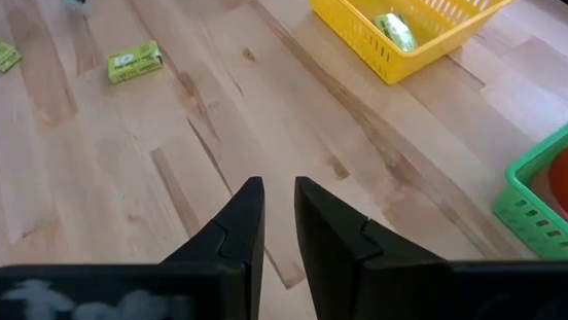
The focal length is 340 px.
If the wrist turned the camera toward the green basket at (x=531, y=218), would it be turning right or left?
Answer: right
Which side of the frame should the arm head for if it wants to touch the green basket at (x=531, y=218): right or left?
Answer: right
